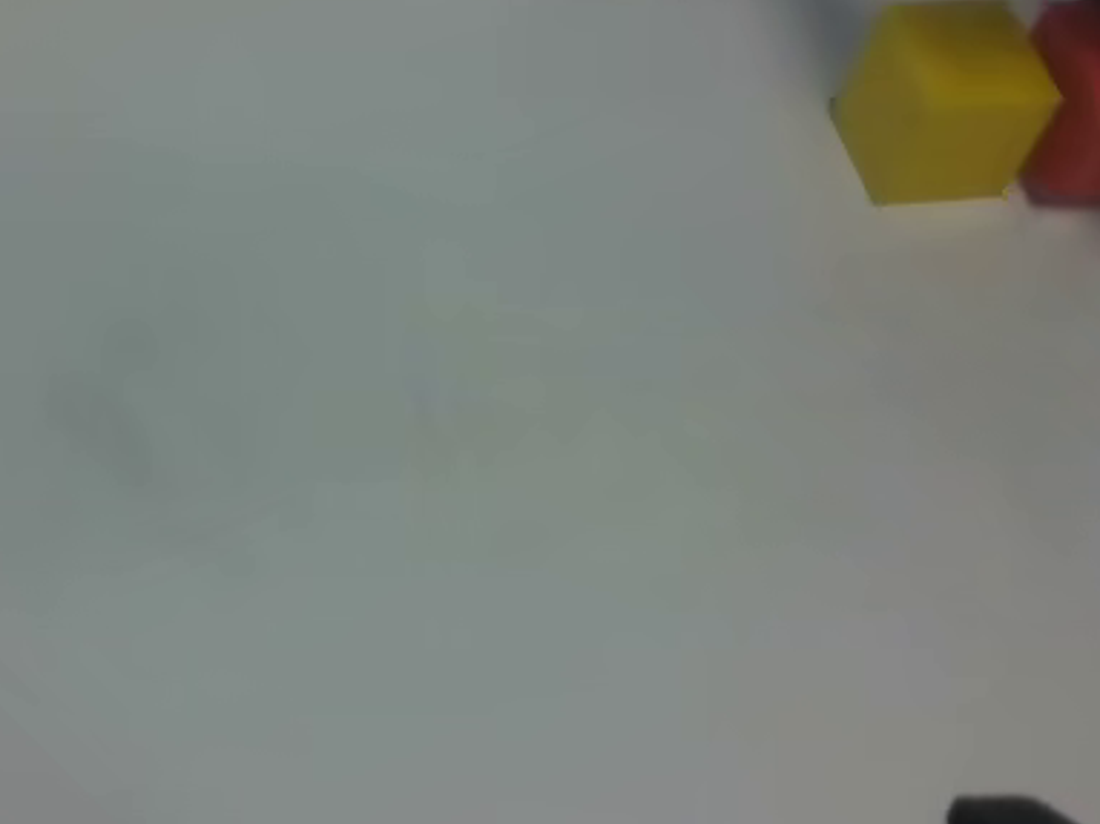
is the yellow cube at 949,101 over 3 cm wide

yep

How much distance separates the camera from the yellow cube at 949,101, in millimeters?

463 mm

